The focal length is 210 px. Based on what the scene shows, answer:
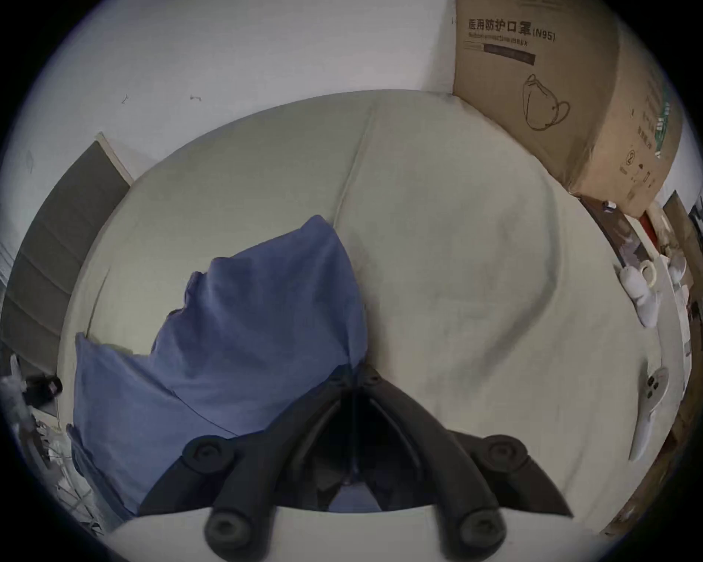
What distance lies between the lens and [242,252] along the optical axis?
0.183 meters

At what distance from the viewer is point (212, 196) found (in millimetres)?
263

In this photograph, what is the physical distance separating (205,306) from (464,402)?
21.8 centimetres

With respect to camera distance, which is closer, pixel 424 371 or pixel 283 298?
pixel 424 371

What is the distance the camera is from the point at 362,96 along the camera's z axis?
0.448 m

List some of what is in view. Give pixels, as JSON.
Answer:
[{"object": "cardboard box", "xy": [554, 93]}]

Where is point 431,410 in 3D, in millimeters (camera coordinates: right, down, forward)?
(52, 84, 113)

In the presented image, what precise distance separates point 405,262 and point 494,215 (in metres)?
0.124

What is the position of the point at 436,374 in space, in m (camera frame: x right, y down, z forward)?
(0.057, 0.063, 0.125)

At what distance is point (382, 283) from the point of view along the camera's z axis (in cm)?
16.2

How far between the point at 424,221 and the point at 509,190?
0.481 ft

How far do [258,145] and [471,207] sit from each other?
0.392 m

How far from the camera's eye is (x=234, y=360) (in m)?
0.134

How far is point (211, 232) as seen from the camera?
0.720 ft

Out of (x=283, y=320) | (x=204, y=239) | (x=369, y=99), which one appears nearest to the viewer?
(x=283, y=320)

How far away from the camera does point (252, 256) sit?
0.176 metres

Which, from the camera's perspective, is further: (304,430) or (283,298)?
(283,298)

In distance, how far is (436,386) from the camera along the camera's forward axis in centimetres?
12.1
